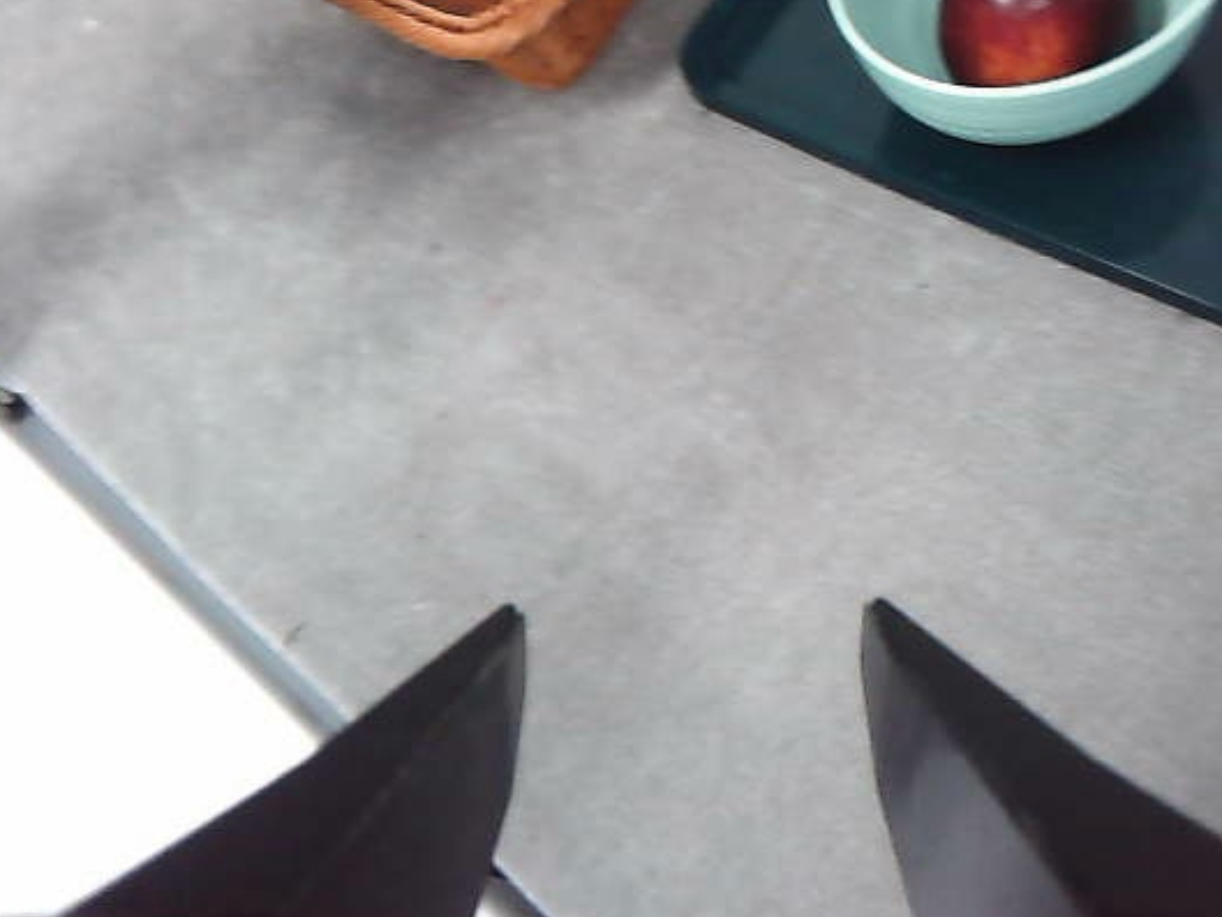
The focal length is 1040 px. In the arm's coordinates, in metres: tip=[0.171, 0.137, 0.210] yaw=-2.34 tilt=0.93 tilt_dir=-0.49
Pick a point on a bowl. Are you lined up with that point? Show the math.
Bowl: at (902, 15)
Spot straight below the gripper: (933, 829)
Offset right in the image ≈ 0.023 m, ignoring height (the point only appears left of the landing spot because of the viewpoint)
Offset up in the image ≈ 0.258 m
Image right, in the arm's axes = (cos(yaw), sin(yaw)) = (cos(-2.34), sin(-2.34)) = (-0.696, -0.718)
Image up, in the arm's axes = (-sin(yaw), cos(yaw)) = (0.718, -0.696)
Move = offset right * image right + offset up * image up = 0.023 * (-0.696, -0.718) + 0.258 * (0.718, -0.696) = (0.169, -0.196) m
New position = tip + move = (0.171, 0.137) + (0.169, -0.196) = (0.340, -0.059) m
Distance to move = sqrt(0.169^2 + (-0.196)^2) = 0.259 m
Lined up (within 0.02 m)? 0.259 >= 0.02, so no
